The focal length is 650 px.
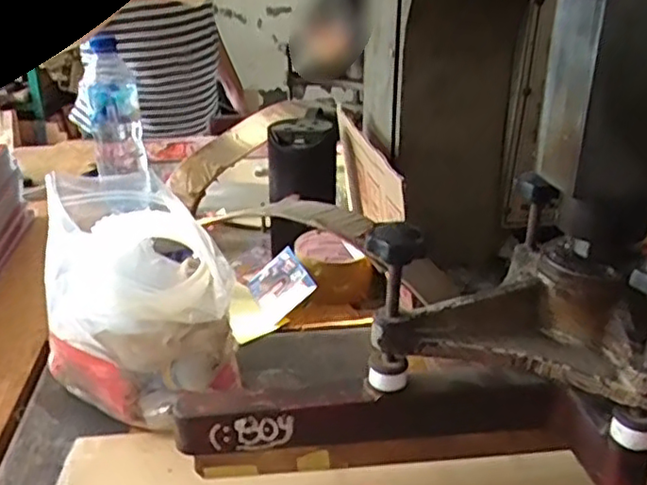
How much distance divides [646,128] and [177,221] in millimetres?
325

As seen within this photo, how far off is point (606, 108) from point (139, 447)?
0.40 meters

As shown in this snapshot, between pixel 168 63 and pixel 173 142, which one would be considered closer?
pixel 173 142

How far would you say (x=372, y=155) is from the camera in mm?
588

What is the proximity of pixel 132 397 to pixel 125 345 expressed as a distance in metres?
0.05

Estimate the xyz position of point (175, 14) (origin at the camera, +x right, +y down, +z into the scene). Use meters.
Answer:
(-0.310, -0.478, 1.368)

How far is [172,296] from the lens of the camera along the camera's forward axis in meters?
0.43

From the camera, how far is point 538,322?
0.38 m

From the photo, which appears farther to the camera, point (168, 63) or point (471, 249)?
point (168, 63)

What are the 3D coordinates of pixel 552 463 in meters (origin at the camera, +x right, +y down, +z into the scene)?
(0.149, 0.144, 0.423)

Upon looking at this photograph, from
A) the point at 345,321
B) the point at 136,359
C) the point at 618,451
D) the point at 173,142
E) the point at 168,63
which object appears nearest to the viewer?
the point at 618,451

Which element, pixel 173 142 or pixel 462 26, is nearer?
pixel 462 26

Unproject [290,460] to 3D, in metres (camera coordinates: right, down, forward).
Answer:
(-0.021, 0.138, 0.411)

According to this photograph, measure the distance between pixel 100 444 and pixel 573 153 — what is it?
14.32 inches

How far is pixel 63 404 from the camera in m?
0.51

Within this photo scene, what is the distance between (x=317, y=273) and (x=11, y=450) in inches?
12.43

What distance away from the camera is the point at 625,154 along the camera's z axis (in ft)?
1.54

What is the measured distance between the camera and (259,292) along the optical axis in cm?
64.4

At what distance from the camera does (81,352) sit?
1.464 feet

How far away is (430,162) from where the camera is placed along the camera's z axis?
0.68 metres

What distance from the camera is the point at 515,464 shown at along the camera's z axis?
43.1cm

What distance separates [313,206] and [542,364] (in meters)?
0.24

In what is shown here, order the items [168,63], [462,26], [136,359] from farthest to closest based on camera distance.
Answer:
[168,63] > [462,26] > [136,359]
